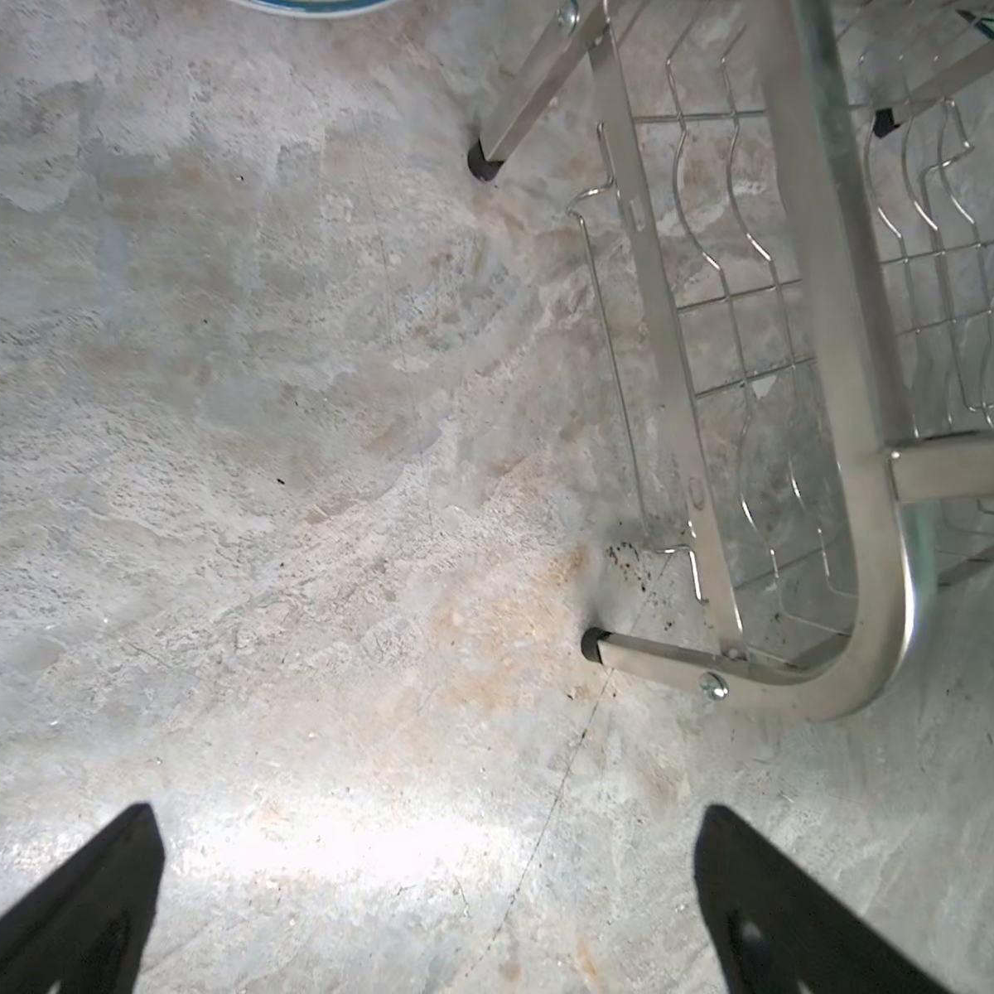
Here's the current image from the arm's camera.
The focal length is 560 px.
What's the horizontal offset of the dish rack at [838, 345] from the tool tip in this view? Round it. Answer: right: 4 inches
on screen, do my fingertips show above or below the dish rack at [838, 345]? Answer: below
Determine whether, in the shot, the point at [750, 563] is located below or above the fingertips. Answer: above
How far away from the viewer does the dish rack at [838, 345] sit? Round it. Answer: 5 inches
